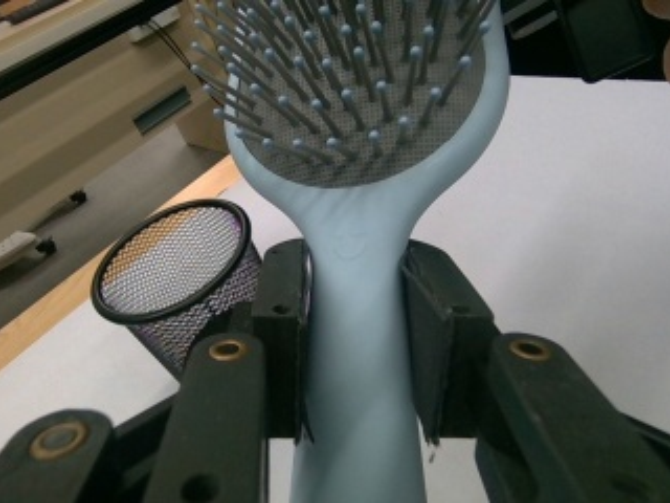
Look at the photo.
Measured point to point, point (84, 40) and the handle seen at (356, 346) are 44.0 in apart.
The distance between the lens and the handle seen at (356, 346) is 3.5 in.
Ranking point (639, 292) and point (84, 40) by depth, the farther comes out as point (84, 40).
Point (116, 258) lies at roughly 9.7 in from the camera.
A string stretched from point (666, 227) to point (639, 292) would measure 2.2 in.
